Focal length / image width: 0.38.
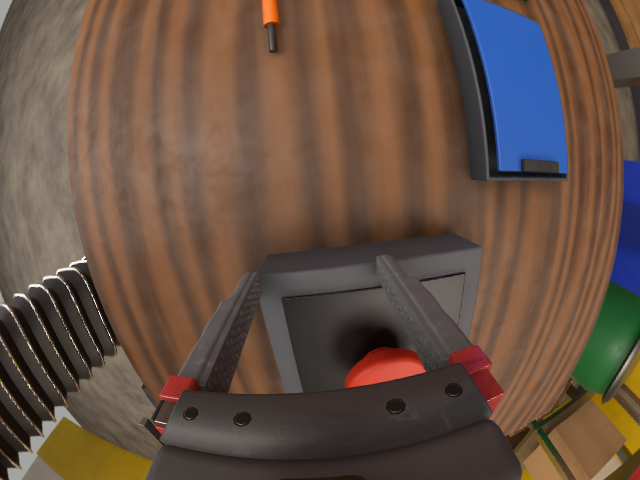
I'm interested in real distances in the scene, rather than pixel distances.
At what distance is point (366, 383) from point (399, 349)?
3.4cm

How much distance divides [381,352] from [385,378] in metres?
0.02

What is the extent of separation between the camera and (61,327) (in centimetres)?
36.8

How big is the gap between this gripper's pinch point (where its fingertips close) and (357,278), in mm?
29

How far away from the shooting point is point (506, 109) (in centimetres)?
15.2

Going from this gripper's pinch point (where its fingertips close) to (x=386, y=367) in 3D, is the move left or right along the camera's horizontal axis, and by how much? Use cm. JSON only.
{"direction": "right", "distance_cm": 4.6}

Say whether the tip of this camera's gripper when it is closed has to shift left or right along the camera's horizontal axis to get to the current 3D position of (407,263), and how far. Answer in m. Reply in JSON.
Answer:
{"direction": "right", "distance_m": 0.064}

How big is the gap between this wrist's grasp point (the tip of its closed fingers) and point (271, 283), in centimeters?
3.5

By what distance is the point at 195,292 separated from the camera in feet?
0.75

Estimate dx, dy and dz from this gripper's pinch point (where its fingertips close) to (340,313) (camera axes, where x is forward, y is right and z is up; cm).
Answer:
(0.9, 1.6, -3.0)

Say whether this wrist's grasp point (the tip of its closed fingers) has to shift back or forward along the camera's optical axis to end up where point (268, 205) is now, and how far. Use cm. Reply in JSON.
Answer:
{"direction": "forward", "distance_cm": 4.1}

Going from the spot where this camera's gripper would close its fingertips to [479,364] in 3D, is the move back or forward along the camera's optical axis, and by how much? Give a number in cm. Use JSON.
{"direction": "back", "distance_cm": 10.7}

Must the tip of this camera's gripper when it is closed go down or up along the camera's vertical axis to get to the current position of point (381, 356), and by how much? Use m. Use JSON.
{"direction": "down", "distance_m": 0.056}

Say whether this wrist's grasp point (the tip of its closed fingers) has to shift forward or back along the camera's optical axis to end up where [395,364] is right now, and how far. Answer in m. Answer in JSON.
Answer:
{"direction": "back", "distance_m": 0.019}

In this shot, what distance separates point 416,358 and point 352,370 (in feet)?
0.15

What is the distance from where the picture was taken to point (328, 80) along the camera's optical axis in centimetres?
17.9

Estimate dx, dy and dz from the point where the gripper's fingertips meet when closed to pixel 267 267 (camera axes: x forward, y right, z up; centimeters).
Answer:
(1.8, -3.9, 0.3)

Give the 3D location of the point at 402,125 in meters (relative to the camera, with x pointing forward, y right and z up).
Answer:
(0.190, 0.072, 0.099)

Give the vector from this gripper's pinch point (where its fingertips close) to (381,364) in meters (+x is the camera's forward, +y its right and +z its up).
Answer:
(-0.019, 0.043, -0.059)

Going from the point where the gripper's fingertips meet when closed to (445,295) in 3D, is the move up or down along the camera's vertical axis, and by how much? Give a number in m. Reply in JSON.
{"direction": "down", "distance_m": 0.020}
